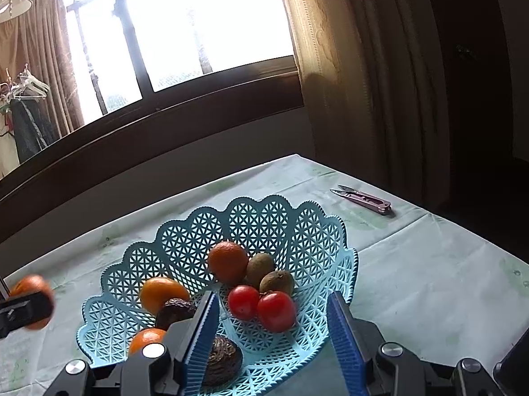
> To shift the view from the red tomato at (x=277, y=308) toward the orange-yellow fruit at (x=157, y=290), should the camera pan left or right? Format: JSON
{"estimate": "left"}
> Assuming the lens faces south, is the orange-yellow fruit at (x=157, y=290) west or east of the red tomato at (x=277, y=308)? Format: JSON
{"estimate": "east"}
